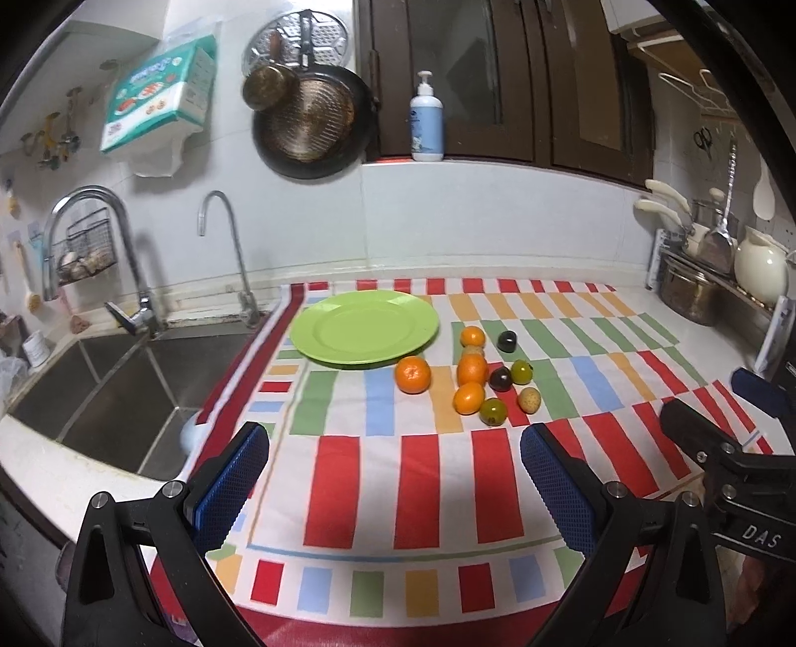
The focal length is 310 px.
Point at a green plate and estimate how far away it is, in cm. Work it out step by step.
Position in the image: (368, 326)
Opposite edges: (289, 335), (438, 319)
Size in pixels = sqrt((438 - 289)^2 + (335 - 319)^2) = 150 px
Physical size ≈ 21.8 cm
Distance from the camera = focal length * physical size / size in pixels = 310 * 21.8 / 150 = 45.1 cm
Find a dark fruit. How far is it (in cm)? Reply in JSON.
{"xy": [501, 382], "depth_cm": 32.0}
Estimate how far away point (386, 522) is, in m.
0.204
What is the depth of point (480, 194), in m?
0.516
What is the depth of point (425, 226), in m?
0.550
